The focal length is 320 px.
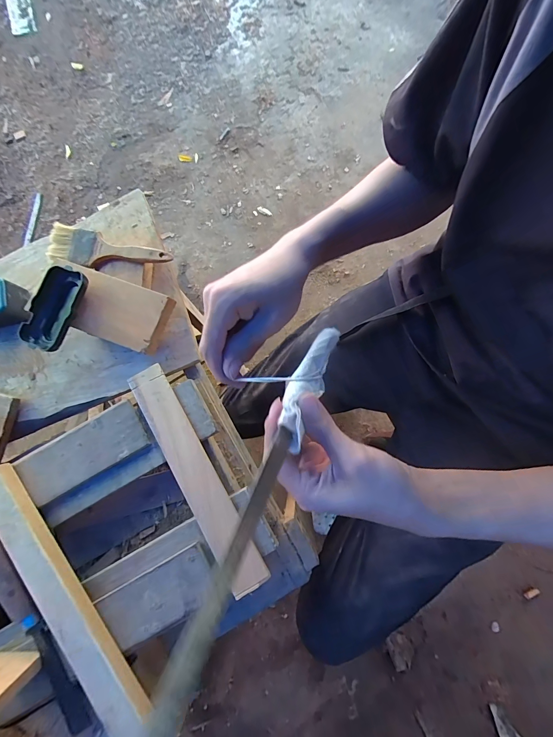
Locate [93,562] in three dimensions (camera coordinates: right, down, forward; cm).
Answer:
(-25.5, 27.1, 44.7)

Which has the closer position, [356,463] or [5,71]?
[356,463]

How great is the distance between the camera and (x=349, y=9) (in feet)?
4.335

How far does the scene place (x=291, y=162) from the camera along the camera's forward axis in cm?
124.2

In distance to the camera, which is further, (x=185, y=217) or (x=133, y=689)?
(x=185, y=217)

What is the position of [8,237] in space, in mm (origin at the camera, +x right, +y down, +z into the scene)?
(-1009, -493, 1206)

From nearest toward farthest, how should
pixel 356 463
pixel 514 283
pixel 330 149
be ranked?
1. pixel 356 463
2. pixel 514 283
3. pixel 330 149

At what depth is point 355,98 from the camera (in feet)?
4.229

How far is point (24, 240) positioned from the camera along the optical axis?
3.991 feet

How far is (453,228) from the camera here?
1.060 feet

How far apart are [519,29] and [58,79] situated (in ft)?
5.888

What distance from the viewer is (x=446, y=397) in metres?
0.395

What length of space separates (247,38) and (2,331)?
158.7 cm

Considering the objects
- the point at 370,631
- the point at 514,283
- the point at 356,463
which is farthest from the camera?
the point at 370,631

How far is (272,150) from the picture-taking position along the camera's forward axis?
125.8 centimetres

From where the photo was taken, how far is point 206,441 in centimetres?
42.3

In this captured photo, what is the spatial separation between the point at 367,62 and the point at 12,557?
184.5cm

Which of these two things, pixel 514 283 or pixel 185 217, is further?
pixel 185 217

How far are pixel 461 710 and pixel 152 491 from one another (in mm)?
1139

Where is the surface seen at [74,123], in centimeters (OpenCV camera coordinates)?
(-80.2, -97.3, 127.3)

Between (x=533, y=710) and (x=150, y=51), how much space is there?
2627 millimetres

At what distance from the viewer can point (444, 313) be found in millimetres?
380

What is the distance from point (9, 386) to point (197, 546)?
36.6 cm
